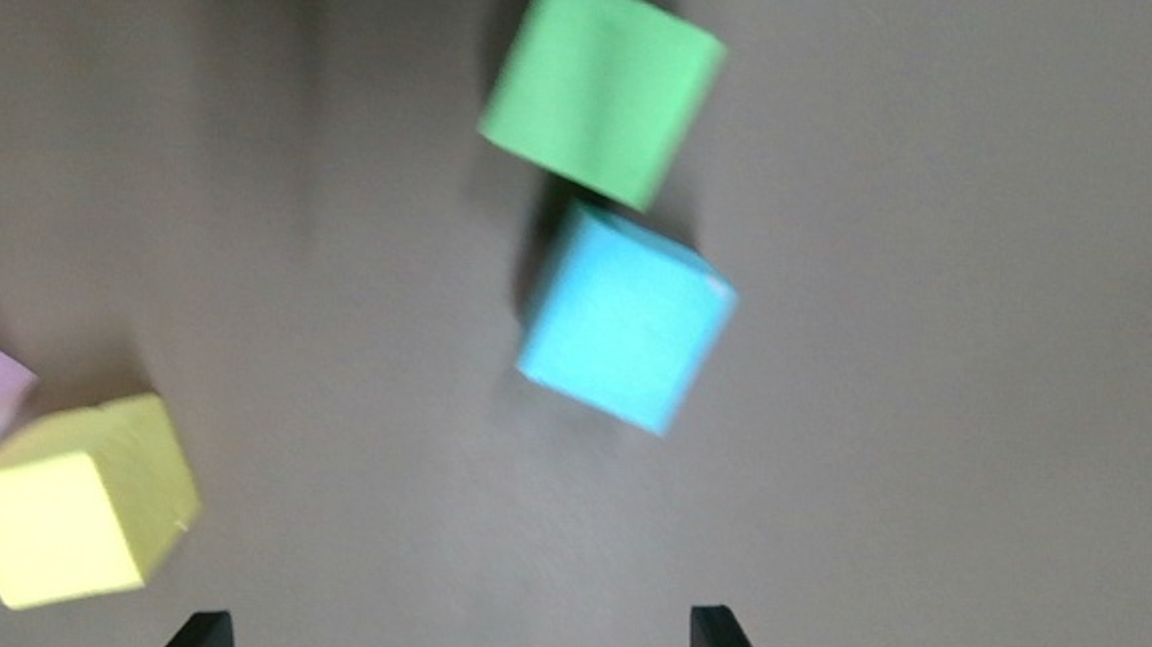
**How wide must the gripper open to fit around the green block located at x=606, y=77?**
6.4 cm.

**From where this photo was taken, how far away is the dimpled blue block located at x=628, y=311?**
27.8 cm.

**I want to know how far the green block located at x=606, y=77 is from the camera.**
25.4 cm.

